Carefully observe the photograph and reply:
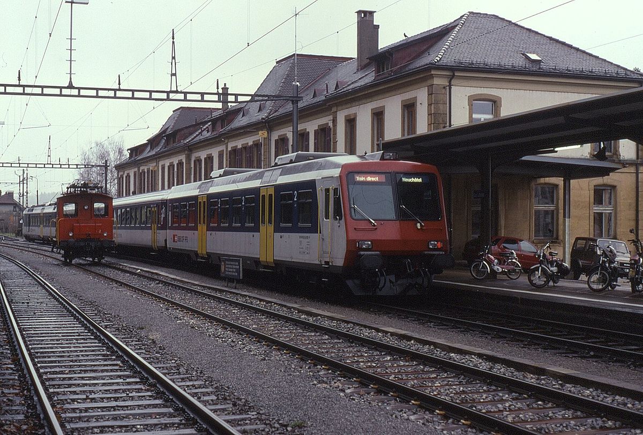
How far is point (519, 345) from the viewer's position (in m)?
12.6

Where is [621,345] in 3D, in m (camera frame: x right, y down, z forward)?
(4.50, 1.92, 12.79)

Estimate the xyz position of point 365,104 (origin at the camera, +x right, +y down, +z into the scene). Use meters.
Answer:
(1.91, -4.94, 37.28)

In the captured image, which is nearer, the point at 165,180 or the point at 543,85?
the point at 543,85

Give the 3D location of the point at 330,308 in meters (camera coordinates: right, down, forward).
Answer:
(0.19, 1.92, 17.88)

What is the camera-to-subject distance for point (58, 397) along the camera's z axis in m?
8.86

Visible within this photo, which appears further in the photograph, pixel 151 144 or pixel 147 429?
pixel 151 144

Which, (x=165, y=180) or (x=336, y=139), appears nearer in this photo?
(x=336, y=139)

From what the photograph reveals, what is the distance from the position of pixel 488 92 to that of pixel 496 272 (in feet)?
37.4

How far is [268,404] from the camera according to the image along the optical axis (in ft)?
27.9

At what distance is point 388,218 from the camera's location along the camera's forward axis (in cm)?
1770

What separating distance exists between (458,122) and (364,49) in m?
11.3

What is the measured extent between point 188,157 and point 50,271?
33696mm

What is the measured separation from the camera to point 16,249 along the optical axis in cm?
5516

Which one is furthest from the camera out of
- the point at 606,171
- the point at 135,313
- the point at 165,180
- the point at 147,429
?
the point at 165,180

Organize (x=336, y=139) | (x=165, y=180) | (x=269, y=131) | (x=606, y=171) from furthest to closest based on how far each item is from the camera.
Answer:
1. (x=165, y=180)
2. (x=269, y=131)
3. (x=336, y=139)
4. (x=606, y=171)

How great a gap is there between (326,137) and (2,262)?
52.8ft

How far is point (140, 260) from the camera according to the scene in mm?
40875

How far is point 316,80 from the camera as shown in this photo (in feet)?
159

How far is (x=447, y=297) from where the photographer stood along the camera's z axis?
65.1ft

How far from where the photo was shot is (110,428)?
755 centimetres

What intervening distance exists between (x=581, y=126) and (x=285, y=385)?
10157 mm

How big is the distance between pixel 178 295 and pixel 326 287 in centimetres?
379
